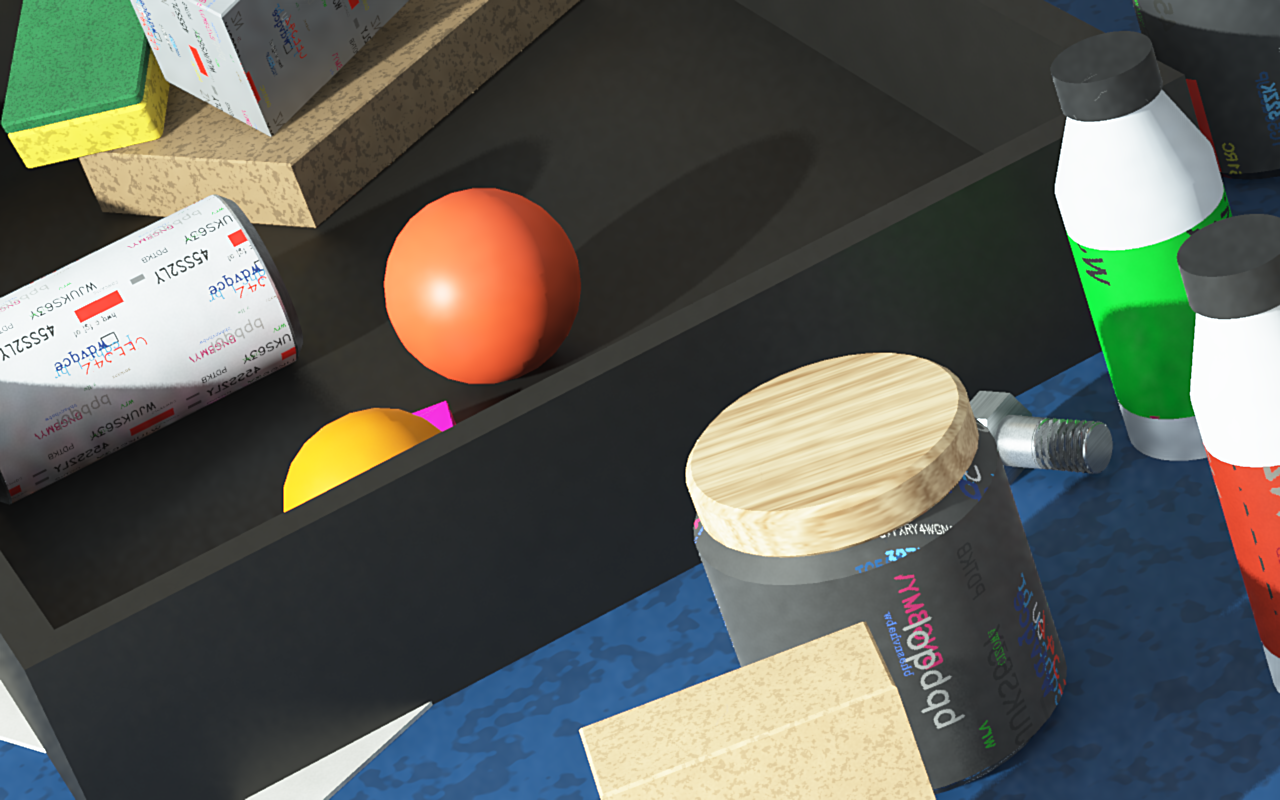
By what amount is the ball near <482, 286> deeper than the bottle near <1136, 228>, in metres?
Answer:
0.17 metres
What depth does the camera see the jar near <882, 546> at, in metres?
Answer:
1.03 metres
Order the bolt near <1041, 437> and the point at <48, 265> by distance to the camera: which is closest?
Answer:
The bolt near <1041, 437>
